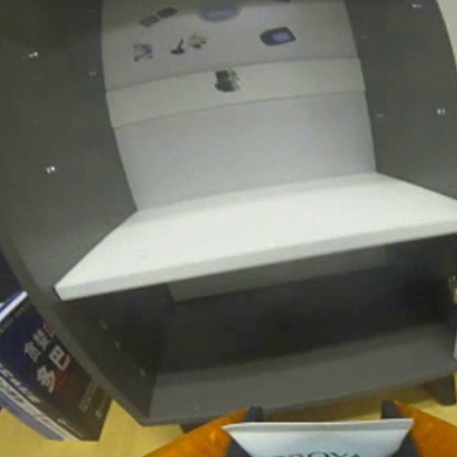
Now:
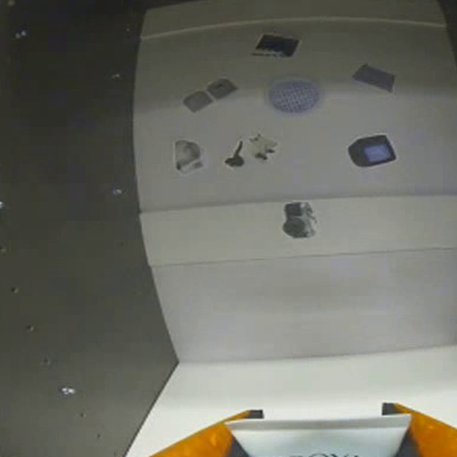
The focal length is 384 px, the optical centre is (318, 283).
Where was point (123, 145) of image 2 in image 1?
[95, 48]
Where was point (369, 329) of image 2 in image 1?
[294, 161]
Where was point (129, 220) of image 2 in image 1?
[99, 95]
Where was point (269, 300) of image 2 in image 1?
[211, 145]
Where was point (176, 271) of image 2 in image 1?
[137, 133]
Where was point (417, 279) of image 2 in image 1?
[326, 117]
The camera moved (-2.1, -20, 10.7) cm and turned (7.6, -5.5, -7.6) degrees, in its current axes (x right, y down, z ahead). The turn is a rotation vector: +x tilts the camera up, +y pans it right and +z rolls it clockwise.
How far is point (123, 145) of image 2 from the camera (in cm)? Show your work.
In image 1: (95, 48)
Lens distortion: too large to triangulate
Estimated depth ≈ 35.2 cm
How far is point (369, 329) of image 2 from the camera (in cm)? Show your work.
In image 1: (294, 161)
Lens distortion: too large to triangulate
Estimated depth ≈ 46.8 cm
